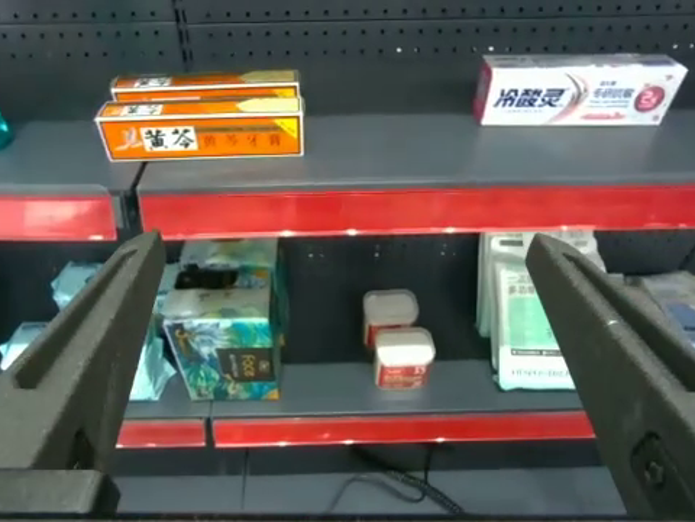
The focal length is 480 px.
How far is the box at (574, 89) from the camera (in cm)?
44.6
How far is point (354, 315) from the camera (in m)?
0.825
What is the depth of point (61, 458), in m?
0.077
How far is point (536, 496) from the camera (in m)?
0.991
